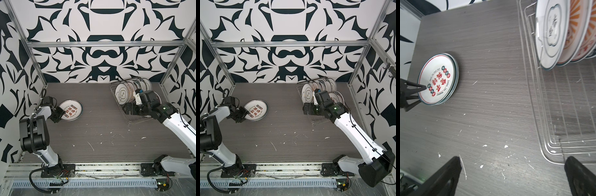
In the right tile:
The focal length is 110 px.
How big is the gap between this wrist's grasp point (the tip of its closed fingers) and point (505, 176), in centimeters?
28.1

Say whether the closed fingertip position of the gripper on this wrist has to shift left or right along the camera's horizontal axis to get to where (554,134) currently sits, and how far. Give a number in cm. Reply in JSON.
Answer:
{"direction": "right", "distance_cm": 13.9}

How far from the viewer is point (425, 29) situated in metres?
0.640

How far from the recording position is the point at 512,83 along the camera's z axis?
14.06 inches

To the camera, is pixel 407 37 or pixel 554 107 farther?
pixel 407 37

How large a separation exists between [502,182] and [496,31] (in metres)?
0.482

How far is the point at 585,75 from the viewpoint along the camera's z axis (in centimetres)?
26.1

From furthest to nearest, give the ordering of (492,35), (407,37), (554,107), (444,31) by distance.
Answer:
(407,37) > (444,31) > (492,35) > (554,107)

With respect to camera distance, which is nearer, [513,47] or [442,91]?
[513,47]

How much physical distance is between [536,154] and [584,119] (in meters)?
0.154

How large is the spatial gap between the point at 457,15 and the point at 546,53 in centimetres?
47.8

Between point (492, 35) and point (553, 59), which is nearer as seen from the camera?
point (553, 59)

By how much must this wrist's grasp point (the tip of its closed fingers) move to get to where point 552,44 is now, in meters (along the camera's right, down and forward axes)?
(0.112, -0.166, 0.145)

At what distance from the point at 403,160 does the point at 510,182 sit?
50.2 centimetres

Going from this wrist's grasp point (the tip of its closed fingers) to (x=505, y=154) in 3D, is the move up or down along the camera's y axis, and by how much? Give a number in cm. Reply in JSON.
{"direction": "down", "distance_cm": 10.9}

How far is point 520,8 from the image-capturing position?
387mm

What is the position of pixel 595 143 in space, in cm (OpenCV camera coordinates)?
(23.4, 10.3, 23.0)

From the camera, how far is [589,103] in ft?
0.813

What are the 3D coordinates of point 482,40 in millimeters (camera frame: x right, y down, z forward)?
(-56, -212, 447)

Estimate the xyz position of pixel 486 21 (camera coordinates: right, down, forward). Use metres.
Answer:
(-0.044, -0.286, 0.455)

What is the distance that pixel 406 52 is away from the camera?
2.247ft

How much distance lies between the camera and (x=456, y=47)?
50.7cm

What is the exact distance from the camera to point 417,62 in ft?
2.037

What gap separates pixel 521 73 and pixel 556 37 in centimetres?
14.8

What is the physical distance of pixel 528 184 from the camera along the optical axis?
28.7 centimetres

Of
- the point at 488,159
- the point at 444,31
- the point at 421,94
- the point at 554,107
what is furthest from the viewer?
the point at 444,31

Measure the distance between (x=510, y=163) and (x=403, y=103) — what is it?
0.408m
